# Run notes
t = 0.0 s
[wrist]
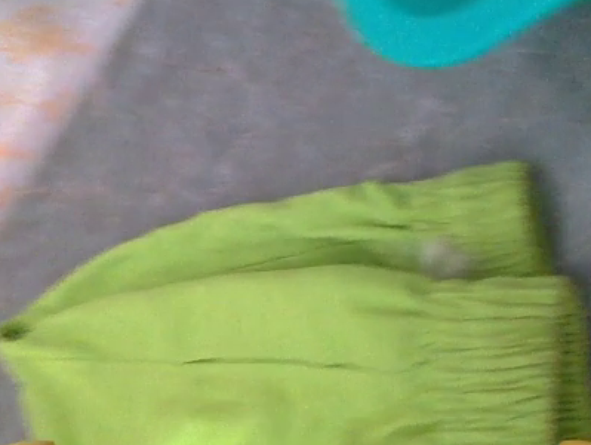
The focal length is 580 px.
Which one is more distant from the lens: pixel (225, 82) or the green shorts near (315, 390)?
pixel (225, 82)

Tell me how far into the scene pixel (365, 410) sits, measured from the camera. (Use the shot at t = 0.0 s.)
about 25.9 cm

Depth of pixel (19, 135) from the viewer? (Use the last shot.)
about 54.3 cm

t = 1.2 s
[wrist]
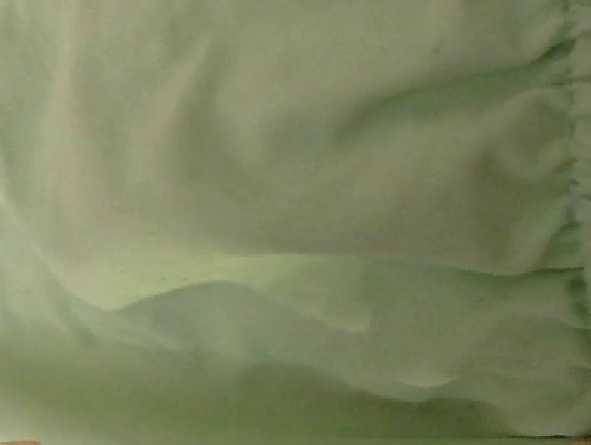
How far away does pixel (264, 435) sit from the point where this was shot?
about 11.5 cm

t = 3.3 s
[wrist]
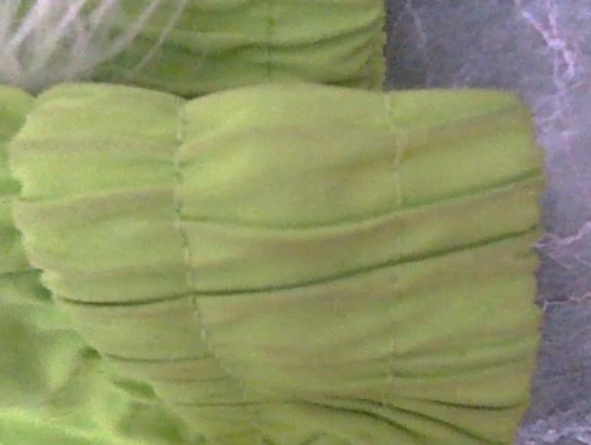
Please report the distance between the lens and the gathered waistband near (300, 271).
about 6.2 cm

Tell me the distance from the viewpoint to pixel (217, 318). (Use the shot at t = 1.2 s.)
about 11.8 cm

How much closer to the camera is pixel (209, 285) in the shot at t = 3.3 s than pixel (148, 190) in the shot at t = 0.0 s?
35.5 cm

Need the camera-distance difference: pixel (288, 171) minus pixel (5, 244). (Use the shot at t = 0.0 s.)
about -25.3 cm

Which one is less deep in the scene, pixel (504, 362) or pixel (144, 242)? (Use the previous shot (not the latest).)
pixel (504, 362)

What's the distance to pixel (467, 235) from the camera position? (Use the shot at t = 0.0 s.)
about 23.9 cm

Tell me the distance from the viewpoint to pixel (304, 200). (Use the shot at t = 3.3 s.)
about 6.1 cm

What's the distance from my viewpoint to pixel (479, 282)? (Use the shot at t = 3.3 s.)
about 6.4 cm

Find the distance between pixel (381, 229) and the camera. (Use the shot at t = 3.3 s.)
about 6.2 cm

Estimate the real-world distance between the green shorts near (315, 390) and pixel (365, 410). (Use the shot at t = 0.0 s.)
about 3.0 cm

